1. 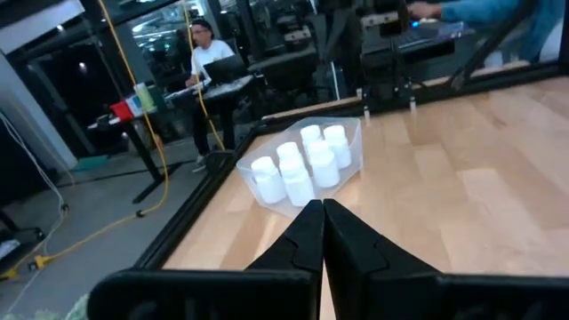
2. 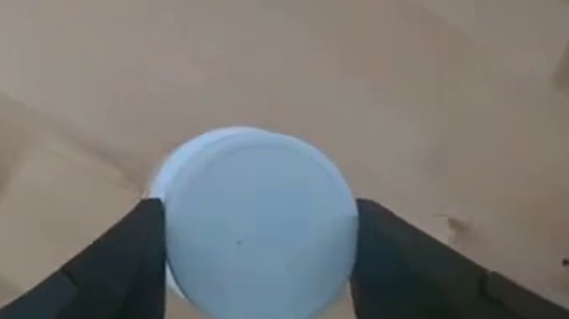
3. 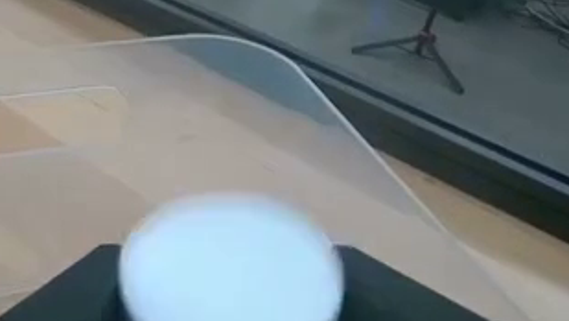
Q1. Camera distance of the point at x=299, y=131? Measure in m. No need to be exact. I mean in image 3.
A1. 0.3

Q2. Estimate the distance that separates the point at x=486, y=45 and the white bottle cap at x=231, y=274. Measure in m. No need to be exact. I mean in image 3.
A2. 2.7

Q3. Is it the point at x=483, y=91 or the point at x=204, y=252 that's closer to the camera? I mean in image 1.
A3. point at x=204, y=252

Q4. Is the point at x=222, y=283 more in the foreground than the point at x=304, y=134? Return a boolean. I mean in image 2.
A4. true

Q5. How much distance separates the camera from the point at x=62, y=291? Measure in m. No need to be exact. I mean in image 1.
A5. 1.9

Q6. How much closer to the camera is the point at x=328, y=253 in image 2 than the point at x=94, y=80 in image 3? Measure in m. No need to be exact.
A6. 0.2

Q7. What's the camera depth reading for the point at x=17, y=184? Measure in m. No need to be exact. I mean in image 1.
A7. 3.7

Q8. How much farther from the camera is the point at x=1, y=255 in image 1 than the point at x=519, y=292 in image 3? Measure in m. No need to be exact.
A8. 2.3

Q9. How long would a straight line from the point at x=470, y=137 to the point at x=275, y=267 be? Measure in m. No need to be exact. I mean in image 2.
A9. 0.1

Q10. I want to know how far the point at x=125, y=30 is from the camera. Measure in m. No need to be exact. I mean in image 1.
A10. 3.6

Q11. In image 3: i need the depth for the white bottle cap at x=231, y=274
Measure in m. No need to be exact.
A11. 0.1

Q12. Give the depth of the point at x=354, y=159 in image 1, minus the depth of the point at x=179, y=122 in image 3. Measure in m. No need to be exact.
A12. 0.2

